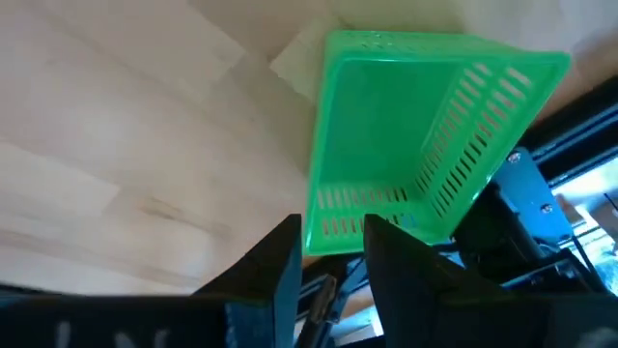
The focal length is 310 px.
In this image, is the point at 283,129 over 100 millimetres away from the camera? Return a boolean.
True
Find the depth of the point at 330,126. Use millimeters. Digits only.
213
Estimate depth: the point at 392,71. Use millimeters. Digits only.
189
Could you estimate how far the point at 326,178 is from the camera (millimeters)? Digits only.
249
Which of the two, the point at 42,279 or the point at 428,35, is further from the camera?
point at 42,279
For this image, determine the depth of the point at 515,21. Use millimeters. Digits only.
178
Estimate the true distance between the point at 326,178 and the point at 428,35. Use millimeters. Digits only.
123
